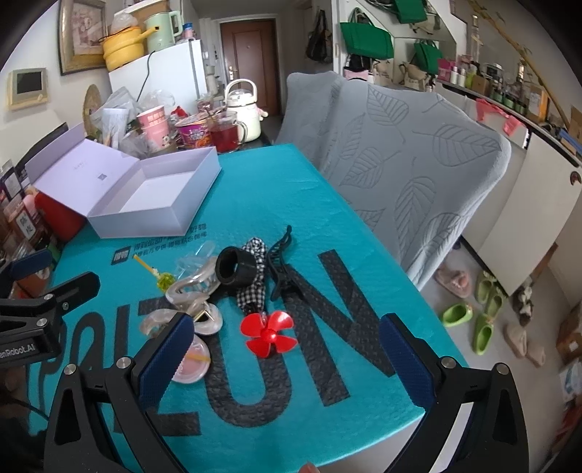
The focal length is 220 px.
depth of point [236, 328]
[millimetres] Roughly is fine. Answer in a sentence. The distance between the lens and point [236, 328] is 223 mm.
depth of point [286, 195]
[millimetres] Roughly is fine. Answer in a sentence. The distance between the lens and point [286, 195] is 381 mm.
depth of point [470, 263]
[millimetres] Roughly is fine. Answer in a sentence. The distance between the lens and point [470, 263] is 1114 mm.
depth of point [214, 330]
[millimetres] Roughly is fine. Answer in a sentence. The distance between the lens and point [214, 330] is 216 mm.
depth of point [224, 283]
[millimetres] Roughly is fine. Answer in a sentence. The distance between the lens and point [224, 283] is 224 mm.
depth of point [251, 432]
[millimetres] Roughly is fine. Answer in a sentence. The distance between the lens and point [251, 432] is 145 mm.
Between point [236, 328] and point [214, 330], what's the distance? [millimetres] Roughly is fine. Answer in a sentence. The segment joining point [236, 328] and point [214, 330] has a length of 24 mm.
